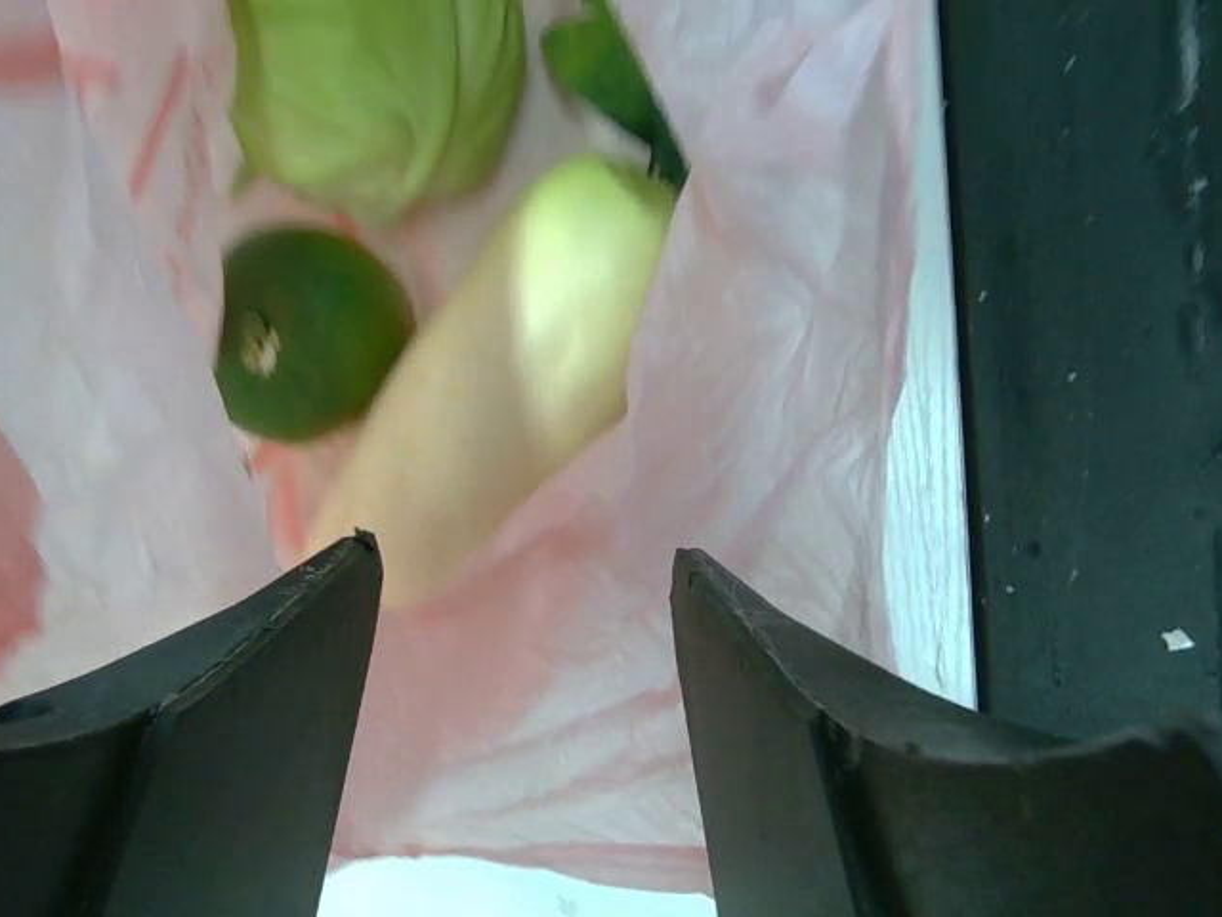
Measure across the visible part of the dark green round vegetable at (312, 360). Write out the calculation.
Real span: about 6.9 cm
Opposite edges: (306, 439), (324, 230)
Span in the image = sqrt((324 - 306)^2 + (439 - 230)^2) = 210 px
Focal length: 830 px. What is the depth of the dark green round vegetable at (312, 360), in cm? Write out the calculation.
Depth = focal length * real span / span in the image = 830 * 6.9 / 210 = 27.3 cm
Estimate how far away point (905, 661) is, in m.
0.262
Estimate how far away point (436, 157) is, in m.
0.244
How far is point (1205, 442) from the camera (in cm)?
23.4
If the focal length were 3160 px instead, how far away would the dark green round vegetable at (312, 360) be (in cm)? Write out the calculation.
Depth = focal length * real span / span in the image = 3160 * 6.9 / 210 = 103.8 cm
